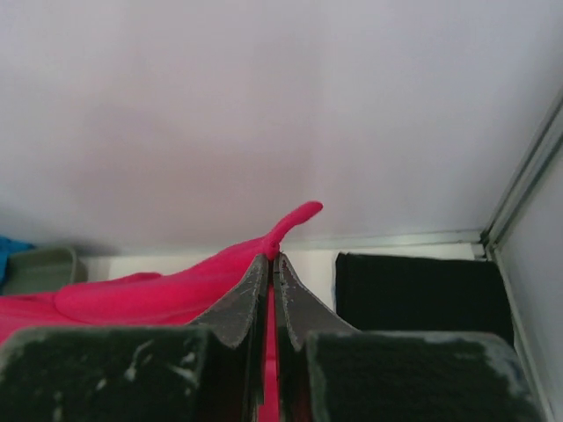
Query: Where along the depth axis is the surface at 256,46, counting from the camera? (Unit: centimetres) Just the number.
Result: 36.4
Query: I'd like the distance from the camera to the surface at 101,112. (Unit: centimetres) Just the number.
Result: 45.1
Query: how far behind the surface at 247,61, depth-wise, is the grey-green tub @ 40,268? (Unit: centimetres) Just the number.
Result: 42.2
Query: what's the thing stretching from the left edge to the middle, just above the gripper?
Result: it looks like a piece of bright pink cloth.
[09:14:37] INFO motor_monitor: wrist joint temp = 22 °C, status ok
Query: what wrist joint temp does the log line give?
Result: 22 °c
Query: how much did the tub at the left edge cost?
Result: i can't tell what the tub cost from a photo.
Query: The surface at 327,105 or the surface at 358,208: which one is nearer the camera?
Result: surface at 327,105
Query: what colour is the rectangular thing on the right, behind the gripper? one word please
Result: black
